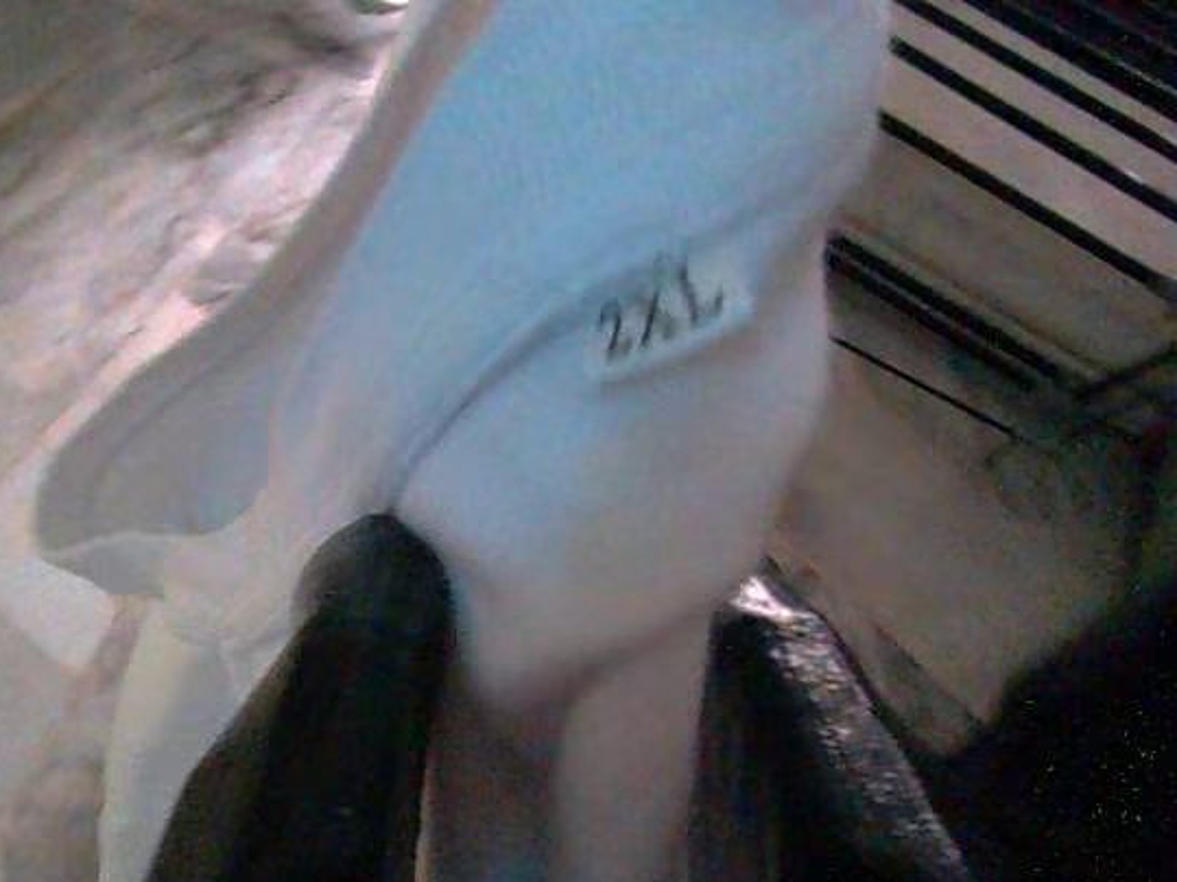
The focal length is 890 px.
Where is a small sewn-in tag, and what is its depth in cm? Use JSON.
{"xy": [688, 300], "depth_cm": 6.9}
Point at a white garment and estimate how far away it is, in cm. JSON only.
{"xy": [533, 337], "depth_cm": 7.6}
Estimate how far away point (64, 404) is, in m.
0.868
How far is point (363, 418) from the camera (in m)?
0.099
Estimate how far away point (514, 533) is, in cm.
7.5
